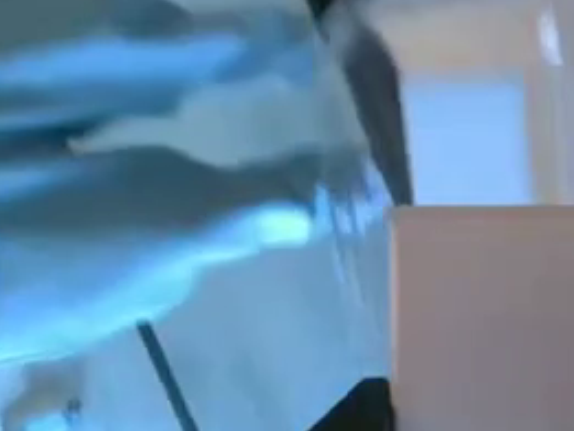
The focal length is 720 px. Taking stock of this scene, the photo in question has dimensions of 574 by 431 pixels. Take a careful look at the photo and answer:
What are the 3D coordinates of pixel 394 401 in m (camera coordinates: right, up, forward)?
(0.014, -0.023, 0.086)

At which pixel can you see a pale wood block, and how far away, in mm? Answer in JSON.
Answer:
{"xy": [502, 407], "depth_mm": 84}

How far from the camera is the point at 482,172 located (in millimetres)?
280

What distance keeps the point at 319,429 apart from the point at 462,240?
2.8cm

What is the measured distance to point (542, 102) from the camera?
9.91 inches

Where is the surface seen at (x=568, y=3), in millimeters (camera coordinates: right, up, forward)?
(97, 74, 237)

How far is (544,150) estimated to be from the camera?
0.254 m

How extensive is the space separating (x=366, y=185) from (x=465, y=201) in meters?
0.057

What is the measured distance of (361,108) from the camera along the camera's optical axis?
0.324 metres

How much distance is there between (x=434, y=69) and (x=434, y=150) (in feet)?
0.109

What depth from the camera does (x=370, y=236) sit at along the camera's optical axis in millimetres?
333

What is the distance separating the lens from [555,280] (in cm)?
8.0

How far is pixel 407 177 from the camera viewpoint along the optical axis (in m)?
0.310

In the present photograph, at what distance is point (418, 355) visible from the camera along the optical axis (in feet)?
0.279
